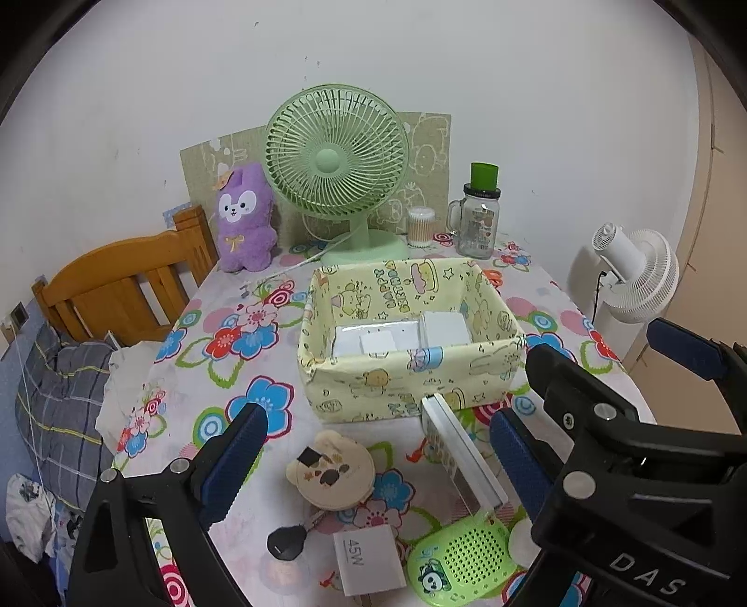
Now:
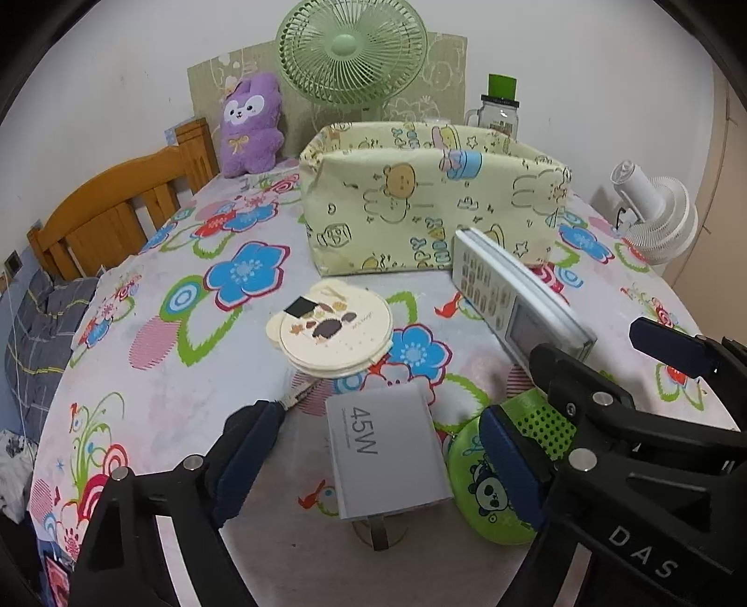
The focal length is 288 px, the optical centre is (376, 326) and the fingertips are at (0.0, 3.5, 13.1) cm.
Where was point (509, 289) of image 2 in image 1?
[453, 461]
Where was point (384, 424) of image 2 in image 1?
[368, 550]
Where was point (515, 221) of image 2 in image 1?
[473, 383]
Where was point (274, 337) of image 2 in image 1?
[293, 481]
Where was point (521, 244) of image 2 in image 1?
[478, 395]
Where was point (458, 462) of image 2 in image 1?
[412, 564]
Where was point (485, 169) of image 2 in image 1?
[445, 361]
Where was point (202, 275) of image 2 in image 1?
[223, 408]
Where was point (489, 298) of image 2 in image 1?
[443, 455]
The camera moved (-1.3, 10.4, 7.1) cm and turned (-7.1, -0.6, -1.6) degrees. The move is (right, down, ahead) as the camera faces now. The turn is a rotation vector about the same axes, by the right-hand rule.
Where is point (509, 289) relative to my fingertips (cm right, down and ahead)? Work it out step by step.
Same point in image 1: (453, 461)
Lens distortion: too large to triangulate
Depth ≈ 14.7 cm
Right of the camera ≈ 7.4 cm
Down from the camera ≈ -2.1 cm
Offset = (right, down, depth) - fingertips = (7.4, -2.1, 14.7) - (0.0, 3.5, 13.1) = (7.4, -5.6, 1.6) cm
Is that point where the fingertips would close? no
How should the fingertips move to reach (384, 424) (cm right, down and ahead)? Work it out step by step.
Same point in image 1: (368, 550)
Lens distortion: too large to triangulate
Depth ≈ 11.6 cm
Right of the camera ≈ 0.4 cm
Down from the camera ≈ 4.1 cm
Offset = (right, down, depth) - fingertips = (0.4, 4.1, 11.6) - (0.0, 3.5, 13.1) = (0.4, 0.6, -1.5) cm
Is that point where the fingertips would close? yes
